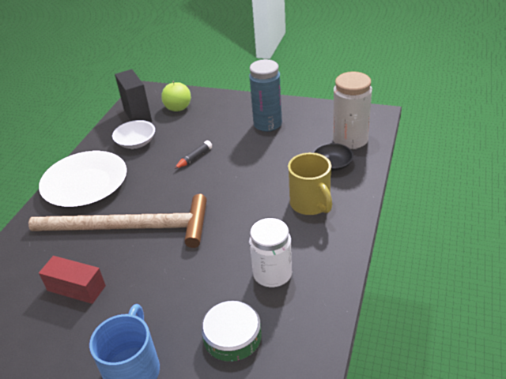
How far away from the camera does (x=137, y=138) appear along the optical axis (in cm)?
122.4

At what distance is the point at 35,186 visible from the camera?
222.6 cm

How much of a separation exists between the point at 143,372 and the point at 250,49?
2.45 m

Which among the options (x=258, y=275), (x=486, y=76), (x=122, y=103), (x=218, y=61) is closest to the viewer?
(x=258, y=275)

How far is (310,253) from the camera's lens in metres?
0.94

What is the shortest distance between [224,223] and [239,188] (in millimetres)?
99

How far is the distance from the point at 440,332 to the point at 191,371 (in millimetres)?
1019

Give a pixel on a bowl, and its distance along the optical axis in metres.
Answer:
(335, 155), 1.128 metres

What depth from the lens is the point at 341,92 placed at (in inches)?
42.04

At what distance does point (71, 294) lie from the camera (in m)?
0.90

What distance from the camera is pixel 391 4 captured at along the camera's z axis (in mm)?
3287

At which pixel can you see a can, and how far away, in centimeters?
(231,331), 79.0 centimeters

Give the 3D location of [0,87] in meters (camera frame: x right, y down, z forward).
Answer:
(-1.287, -0.522, 2.870)

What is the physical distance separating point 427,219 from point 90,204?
1247mm

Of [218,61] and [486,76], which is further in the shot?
[218,61]

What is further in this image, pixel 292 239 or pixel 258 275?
pixel 292 239

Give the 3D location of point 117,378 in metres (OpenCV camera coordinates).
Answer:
(-0.177, 0.247, 0.734)

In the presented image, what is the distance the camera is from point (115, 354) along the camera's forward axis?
2.649 ft

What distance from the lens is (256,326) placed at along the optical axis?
793 mm
